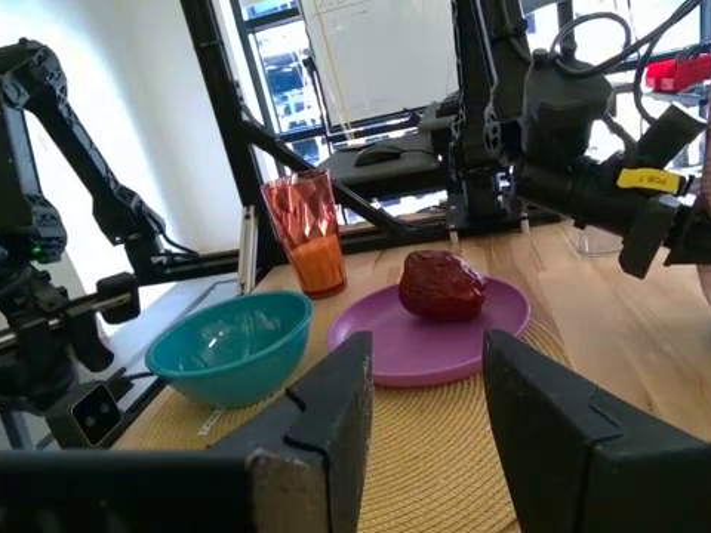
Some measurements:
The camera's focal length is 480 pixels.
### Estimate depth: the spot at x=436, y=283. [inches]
~18.0 inches

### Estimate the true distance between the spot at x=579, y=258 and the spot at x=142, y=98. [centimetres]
~322.5 centimetres

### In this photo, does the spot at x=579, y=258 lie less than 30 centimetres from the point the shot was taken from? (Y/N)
N

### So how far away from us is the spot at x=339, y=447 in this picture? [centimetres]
~6.5 centimetres

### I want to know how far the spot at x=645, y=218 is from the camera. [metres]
~0.325 metres

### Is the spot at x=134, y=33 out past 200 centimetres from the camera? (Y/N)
Y

